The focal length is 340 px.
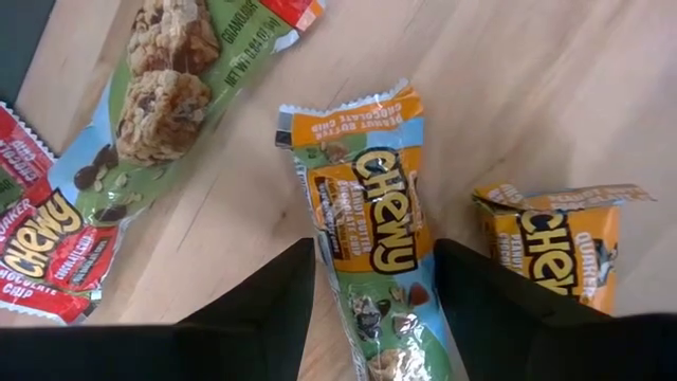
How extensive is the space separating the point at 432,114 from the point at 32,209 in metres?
0.115

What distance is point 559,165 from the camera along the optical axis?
0.099m

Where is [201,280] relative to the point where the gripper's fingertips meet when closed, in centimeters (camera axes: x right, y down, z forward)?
(-5.9, 1.2, 0.7)

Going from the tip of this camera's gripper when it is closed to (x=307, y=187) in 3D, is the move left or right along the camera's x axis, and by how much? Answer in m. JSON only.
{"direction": "left", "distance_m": 0.020}

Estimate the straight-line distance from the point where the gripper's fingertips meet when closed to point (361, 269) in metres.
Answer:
0.023

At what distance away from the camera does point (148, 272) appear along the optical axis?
0.384 feet

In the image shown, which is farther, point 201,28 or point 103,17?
point 103,17

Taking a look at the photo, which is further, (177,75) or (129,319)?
(129,319)

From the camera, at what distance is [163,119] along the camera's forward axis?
8.6cm

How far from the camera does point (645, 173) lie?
0.098m

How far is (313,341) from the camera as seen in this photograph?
11.6 cm

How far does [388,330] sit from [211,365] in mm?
58

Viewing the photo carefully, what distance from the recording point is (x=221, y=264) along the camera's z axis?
0.114 meters

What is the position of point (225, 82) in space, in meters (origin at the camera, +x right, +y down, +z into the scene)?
(-0.031, -0.029, 0.089)

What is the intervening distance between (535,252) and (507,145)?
31 mm

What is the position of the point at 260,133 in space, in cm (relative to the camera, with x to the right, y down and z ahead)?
(-2.5, -1.8, 10.5)

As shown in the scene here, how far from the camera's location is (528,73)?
96 mm

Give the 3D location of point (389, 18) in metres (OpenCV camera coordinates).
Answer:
(0.013, -0.049, 0.097)

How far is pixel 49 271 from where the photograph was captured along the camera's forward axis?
3.94 inches

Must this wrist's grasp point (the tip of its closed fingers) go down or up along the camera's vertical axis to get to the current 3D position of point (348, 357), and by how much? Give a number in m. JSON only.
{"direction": "down", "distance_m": 0.038}

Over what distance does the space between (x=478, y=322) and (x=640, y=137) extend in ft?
0.237

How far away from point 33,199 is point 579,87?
0.154m

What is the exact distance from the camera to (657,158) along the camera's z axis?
0.097 meters

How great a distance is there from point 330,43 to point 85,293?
0.110 metres

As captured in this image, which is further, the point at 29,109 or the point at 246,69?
the point at 29,109
